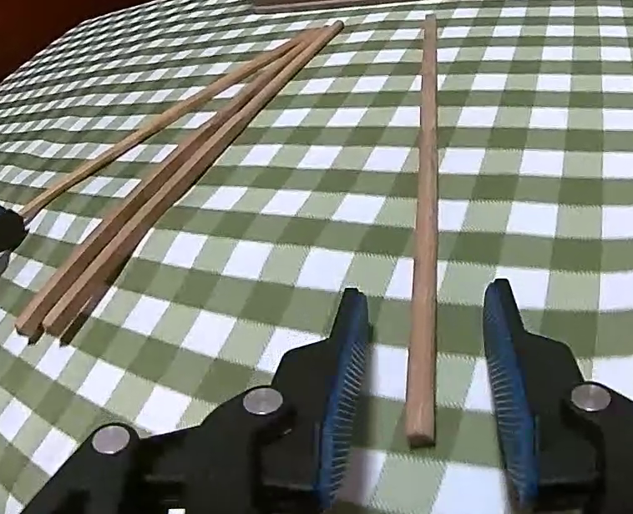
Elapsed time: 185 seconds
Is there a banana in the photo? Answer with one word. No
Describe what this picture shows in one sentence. A black gripper with blue ridged pads is open around a thin wooden stick on a green and white checkered cloth, with more sticks lying to the left.
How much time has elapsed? The elapsed time is 185 seconds.
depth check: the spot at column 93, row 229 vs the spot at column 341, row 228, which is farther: the spot at column 93, row 229
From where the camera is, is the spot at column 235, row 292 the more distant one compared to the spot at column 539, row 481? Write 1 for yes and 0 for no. 1
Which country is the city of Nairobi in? Kenya
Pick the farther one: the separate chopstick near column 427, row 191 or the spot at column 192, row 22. the spot at column 192, row 22
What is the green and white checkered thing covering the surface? It is a checkered tablecloth.
